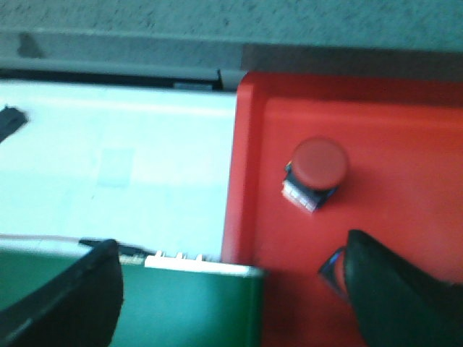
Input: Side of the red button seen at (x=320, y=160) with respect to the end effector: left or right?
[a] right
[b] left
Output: a
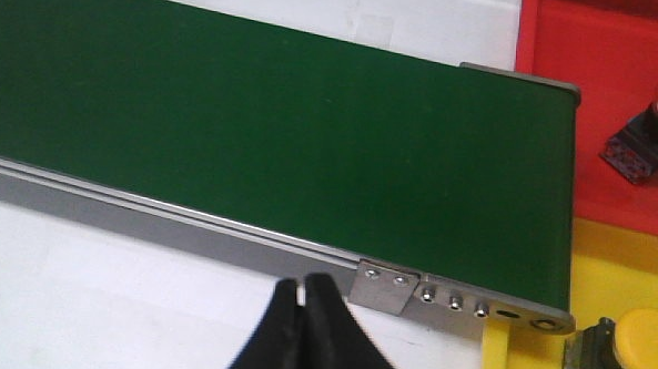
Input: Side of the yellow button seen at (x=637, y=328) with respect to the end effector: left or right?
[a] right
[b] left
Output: a
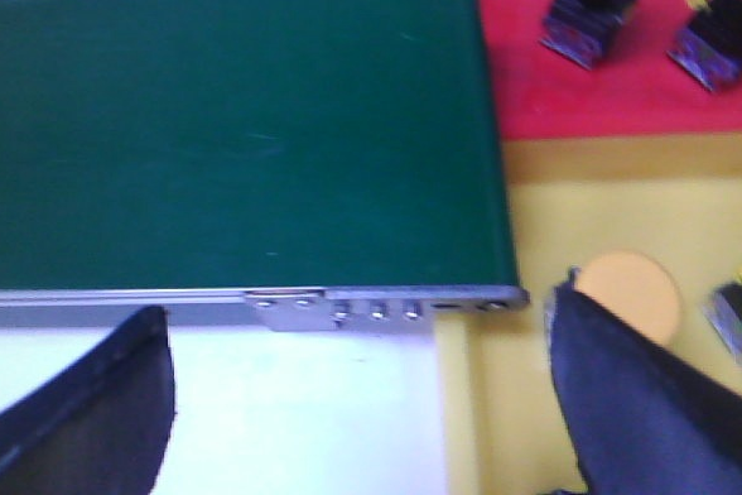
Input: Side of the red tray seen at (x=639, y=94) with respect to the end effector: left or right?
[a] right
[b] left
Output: a
